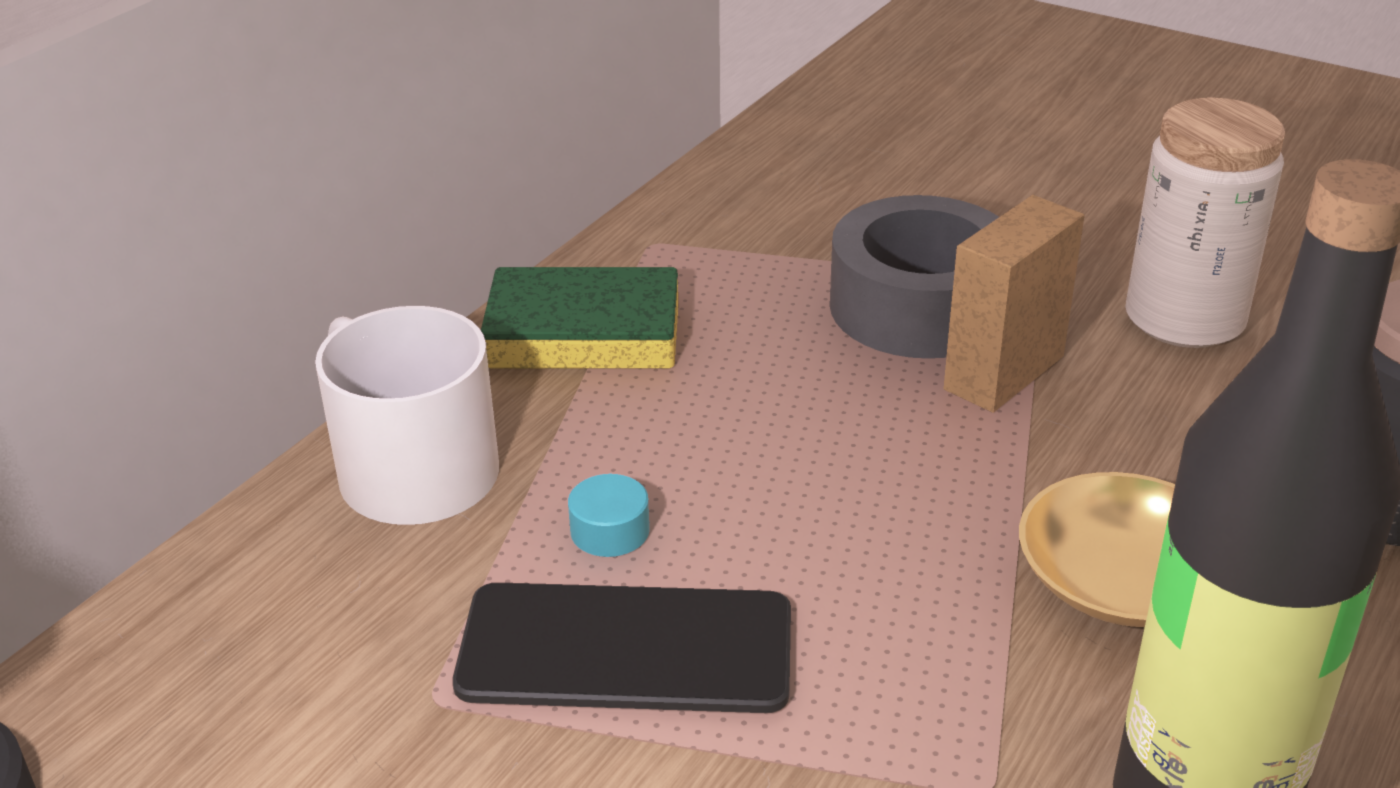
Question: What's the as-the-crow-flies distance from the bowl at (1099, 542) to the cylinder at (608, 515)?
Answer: 251 millimeters

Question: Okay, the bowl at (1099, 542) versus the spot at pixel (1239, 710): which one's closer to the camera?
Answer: the spot at pixel (1239, 710)

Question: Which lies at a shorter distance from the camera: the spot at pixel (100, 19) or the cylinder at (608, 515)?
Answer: the cylinder at (608, 515)

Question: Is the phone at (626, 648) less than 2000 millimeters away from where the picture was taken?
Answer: yes

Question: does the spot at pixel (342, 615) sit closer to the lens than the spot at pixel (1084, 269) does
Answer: yes

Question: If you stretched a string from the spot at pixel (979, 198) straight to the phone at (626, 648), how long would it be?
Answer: 497 millimeters

